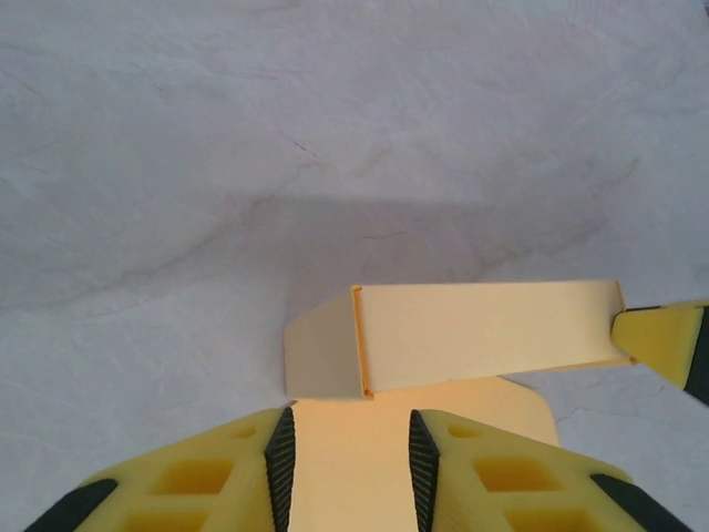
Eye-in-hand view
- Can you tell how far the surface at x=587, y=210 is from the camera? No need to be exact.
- Around 38 centimetres
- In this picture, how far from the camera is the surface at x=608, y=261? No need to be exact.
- Around 37 centimetres
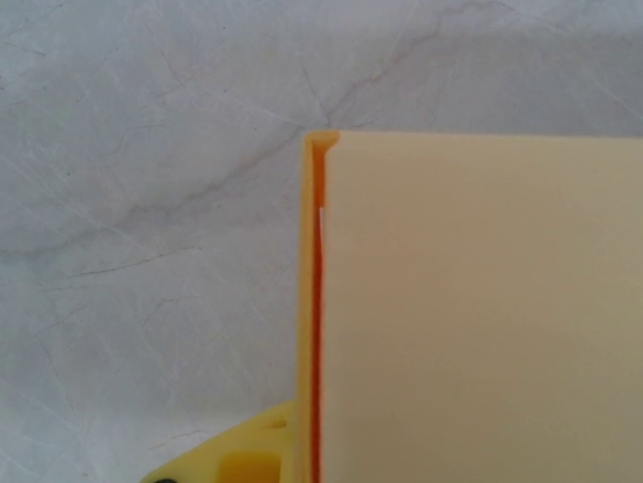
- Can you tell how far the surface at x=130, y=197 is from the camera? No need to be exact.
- Around 15 centimetres
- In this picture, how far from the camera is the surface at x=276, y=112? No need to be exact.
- Around 15 centimetres
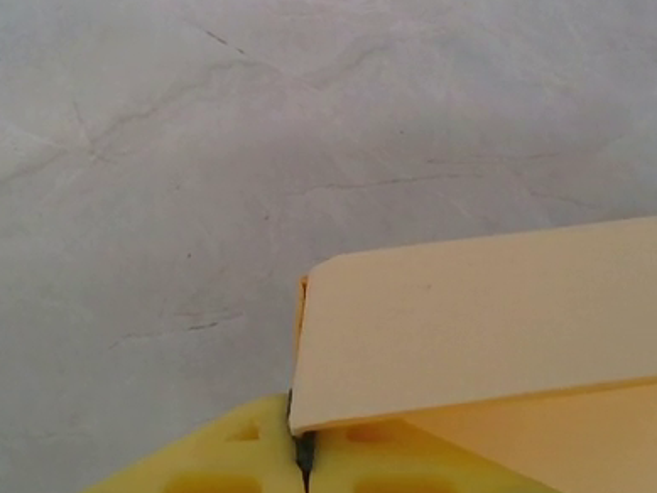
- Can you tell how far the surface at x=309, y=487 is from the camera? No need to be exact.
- Around 7 centimetres
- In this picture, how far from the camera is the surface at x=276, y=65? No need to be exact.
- Around 25 centimetres
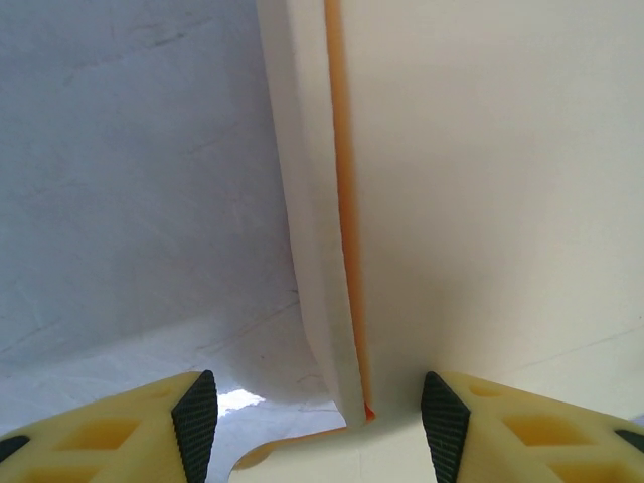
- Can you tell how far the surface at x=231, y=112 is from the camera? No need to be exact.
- Around 11 centimetres
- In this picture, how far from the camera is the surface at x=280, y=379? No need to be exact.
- Around 13 centimetres
